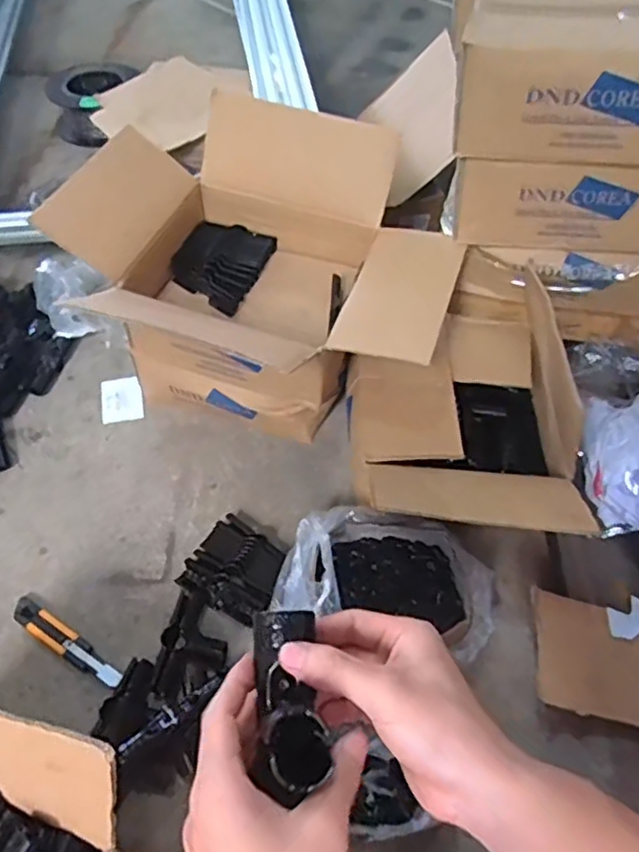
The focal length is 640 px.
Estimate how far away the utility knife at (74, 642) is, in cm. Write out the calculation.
Edges: (16, 604), (119, 683)
True span across the view ≈ 17.1 cm
Span in the image = √((119 − 16)² + (683 − 604)²) = 130 px
Distance = focal length × true span / span in the image = 640 × 17.1 / 130 = 84.2 cm
